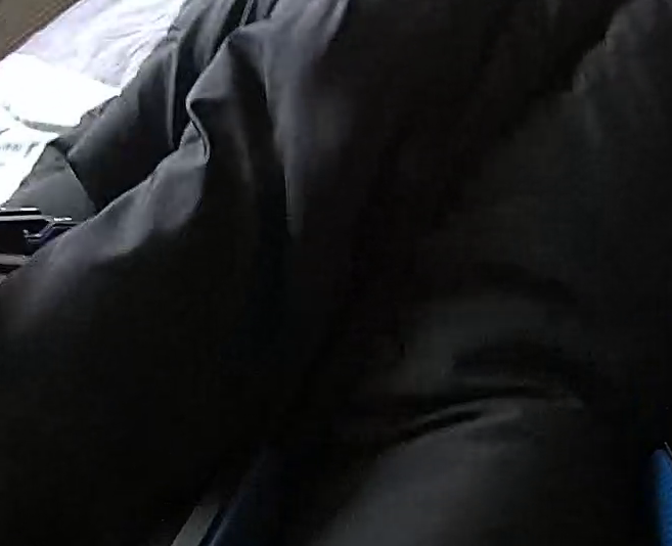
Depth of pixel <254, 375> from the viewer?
The z-distance from the camera to pixel <254, 375> is 12.3 cm.

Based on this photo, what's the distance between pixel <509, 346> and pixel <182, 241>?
The straight-line distance between pixel <509, 346> and pixel <182, 241> is 6.5 cm.

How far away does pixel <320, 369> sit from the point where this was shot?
In this image, the depth of pixel <320, 369> is roughly 12.6 cm.

